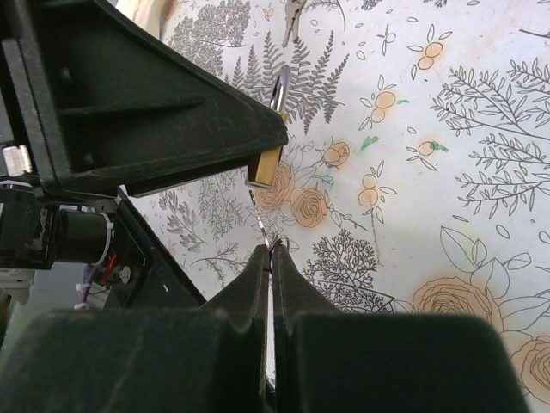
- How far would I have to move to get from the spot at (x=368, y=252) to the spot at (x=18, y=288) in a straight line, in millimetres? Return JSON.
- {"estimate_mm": 733}
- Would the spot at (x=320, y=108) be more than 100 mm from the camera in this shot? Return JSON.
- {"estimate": true}
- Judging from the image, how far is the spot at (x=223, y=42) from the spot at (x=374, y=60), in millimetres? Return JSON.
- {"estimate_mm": 182}
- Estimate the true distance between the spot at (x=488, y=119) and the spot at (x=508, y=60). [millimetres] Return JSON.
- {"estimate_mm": 30}
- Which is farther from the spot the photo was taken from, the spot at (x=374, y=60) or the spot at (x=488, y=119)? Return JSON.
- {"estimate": "spot at (x=374, y=60)"}
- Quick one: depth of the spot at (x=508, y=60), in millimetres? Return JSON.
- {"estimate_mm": 164}
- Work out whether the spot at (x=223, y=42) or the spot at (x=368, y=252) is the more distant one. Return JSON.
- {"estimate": "spot at (x=223, y=42)"}
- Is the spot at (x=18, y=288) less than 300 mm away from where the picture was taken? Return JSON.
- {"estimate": false}
